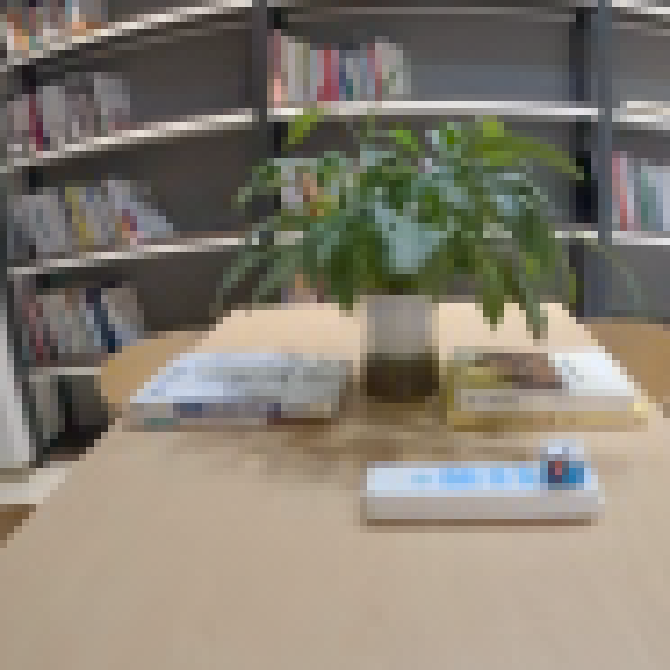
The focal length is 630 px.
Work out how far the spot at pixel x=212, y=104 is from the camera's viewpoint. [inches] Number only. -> 87.4
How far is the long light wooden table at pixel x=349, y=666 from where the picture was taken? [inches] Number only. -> 13.6
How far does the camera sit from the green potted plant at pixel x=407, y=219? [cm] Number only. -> 61.4
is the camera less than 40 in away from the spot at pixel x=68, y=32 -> no
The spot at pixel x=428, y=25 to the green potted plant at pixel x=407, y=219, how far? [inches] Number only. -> 70.7
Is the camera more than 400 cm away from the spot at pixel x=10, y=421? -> no
